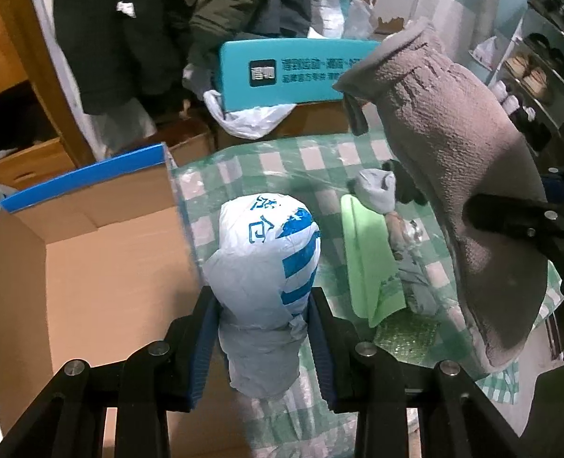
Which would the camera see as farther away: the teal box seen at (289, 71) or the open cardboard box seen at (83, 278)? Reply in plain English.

Looks like the teal box.

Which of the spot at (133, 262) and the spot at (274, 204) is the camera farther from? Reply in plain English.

Probably the spot at (133, 262).

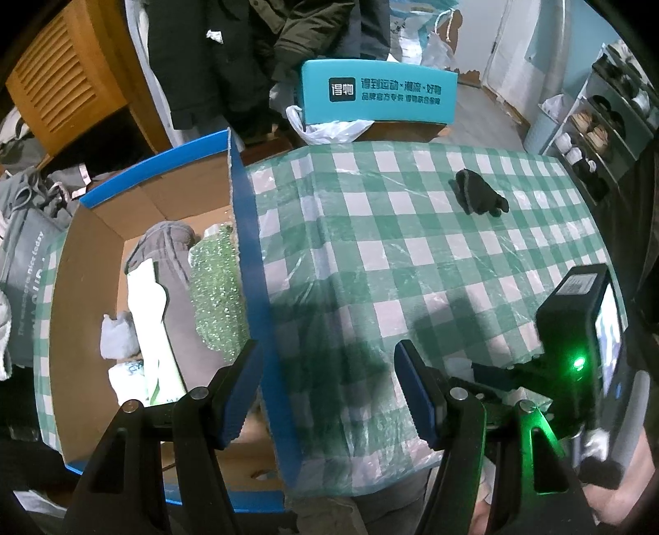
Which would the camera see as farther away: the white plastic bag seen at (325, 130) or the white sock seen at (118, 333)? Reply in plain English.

Looks like the white plastic bag.

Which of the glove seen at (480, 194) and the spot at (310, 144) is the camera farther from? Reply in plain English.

Probably the spot at (310, 144).

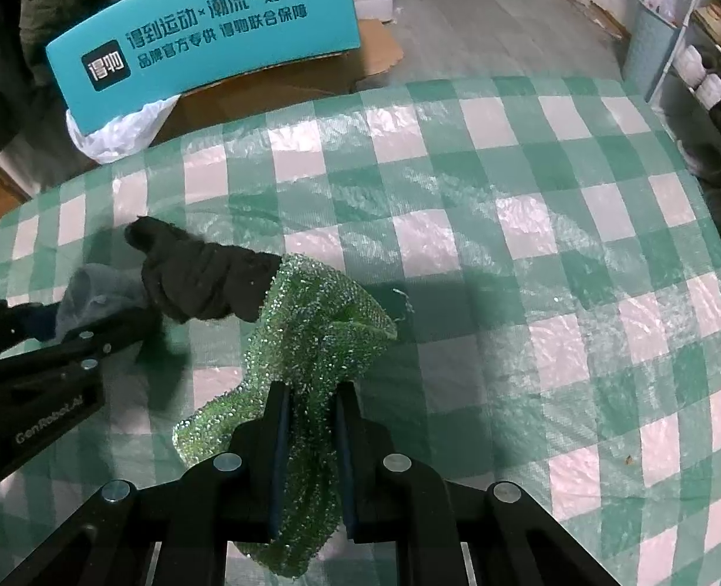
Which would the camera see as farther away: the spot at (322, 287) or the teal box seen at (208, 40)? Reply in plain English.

Looks like the teal box seen at (208, 40).

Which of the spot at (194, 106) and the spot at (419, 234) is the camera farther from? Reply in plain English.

Probably the spot at (194, 106).

